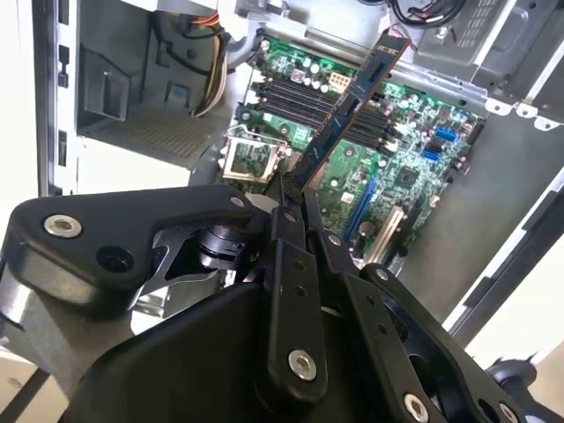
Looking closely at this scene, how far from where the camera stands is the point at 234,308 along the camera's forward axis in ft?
0.26

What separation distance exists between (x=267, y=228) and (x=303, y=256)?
0.02 m

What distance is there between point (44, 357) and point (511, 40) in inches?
16.67

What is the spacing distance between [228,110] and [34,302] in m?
0.34

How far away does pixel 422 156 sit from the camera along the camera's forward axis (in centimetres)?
37.6

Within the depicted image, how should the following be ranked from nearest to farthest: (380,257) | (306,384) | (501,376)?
1. (306,384)
2. (380,257)
3. (501,376)

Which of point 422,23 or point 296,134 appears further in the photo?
point 296,134

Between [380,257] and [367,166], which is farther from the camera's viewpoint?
[380,257]

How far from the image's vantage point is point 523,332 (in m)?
0.51

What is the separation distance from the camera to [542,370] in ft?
2.05

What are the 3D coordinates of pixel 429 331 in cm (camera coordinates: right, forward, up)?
(4.1, 9.5, -3.3)

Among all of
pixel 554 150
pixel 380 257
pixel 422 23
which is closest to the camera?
pixel 554 150

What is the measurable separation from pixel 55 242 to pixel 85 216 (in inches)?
0.44

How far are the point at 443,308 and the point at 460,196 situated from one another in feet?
0.39

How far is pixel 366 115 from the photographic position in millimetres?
356

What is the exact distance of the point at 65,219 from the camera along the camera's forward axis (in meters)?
0.07

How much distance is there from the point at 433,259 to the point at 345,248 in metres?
0.30

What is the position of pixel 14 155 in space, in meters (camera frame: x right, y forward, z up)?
(-0.183, 0.237, 0.038)

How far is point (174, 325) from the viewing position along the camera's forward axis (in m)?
0.07

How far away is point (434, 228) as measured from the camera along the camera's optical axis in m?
0.40

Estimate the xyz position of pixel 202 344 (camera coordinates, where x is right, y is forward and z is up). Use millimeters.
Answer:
(-15, 66, -25)

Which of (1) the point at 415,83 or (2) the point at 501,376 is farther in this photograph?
(2) the point at 501,376

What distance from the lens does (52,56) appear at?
209 mm
